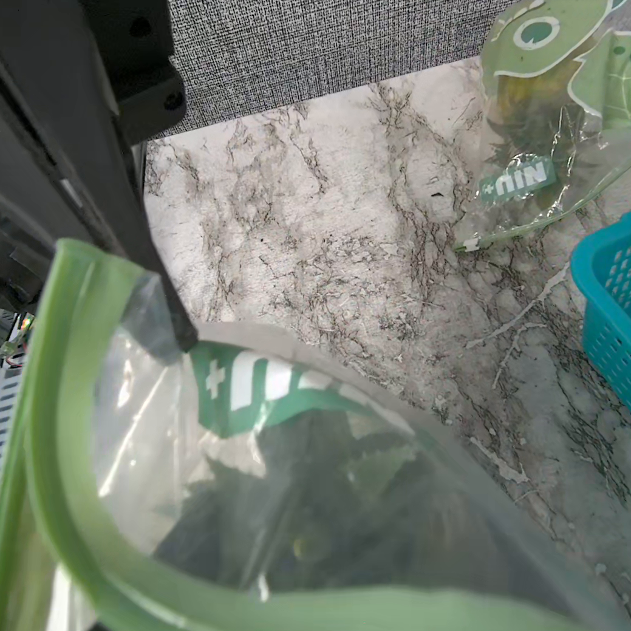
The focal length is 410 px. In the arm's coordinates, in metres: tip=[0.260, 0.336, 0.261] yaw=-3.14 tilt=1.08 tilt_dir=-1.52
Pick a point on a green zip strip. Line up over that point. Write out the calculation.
Green zip strip: pixel (172, 614)
Spot straight below the gripper: (371, 568)
Offset right in the image: about -0.020 m
Offset up in the image: about -0.016 m
Image right, in the arm's axes = (cos(yaw), sin(yaw)) = (cos(-3.14), sin(-3.14)) = (-1.000, -0.002)
Image up, in the arm's axes = (-sin(yaw), cos(yaw)) = (0.002, -1.000)
Move = offset right * image right + offset up * image up = -0.020 * (-1.000, -0.002) + (-0.016) * (0.002, -1.000) = (0.020, 0.016) m
New position = tip + move = (0.260, 0.336) + (0.020, 0.016) = (0.280, 0.352) m
Length of the move = sqrt(0.020^2 + 0.016^2) = 0.026 m
Lined up before the move (within 0.02 m)? 0.026 >= 0.02, so no
